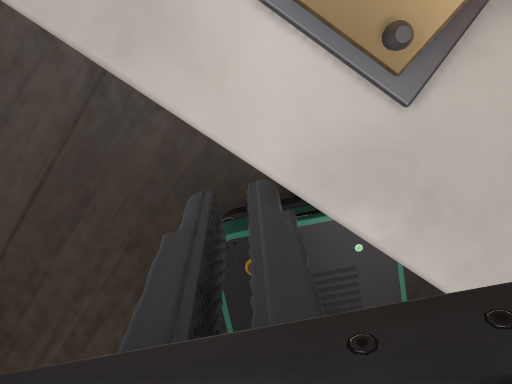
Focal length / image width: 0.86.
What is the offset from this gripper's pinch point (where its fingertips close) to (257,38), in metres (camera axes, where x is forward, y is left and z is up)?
(0.112, -0.009, 0.112)

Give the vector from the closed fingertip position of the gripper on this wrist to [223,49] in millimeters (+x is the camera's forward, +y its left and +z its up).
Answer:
(114, 14, 105)

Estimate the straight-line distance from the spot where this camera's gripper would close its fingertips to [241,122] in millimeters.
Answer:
140

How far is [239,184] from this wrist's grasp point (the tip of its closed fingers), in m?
1.111

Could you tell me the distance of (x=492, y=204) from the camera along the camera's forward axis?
0.331 meters

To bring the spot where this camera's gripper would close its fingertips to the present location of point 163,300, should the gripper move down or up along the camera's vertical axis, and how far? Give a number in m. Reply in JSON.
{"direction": "down", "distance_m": 0.018}

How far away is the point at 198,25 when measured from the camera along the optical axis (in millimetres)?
295

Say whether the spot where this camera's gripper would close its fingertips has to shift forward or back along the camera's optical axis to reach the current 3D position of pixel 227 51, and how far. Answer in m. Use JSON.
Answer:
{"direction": "forward", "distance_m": 0.114}

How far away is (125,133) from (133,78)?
994 mm

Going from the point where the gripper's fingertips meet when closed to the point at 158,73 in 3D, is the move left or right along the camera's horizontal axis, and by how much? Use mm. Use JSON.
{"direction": "left", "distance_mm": 59}

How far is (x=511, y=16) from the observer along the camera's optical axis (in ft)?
0.970

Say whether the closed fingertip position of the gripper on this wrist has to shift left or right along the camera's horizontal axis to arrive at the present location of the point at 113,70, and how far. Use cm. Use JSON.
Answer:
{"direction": "left", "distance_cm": 8.9}

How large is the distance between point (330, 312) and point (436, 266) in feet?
2.692

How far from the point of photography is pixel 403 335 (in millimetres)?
66

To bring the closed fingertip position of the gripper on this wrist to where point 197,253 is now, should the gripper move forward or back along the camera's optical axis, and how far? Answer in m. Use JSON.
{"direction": "back", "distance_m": 0.055}

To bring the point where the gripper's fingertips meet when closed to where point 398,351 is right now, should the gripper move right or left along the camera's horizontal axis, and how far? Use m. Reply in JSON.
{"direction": "right", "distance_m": 0.028}

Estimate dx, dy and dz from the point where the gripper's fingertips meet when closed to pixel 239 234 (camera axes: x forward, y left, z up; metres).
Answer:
(0.882, 0.032, -0.094)

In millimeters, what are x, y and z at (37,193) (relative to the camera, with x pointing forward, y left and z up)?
(1296, 639, -4)

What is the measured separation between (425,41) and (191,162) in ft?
3.414

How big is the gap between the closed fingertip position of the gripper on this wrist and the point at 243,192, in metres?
1.117
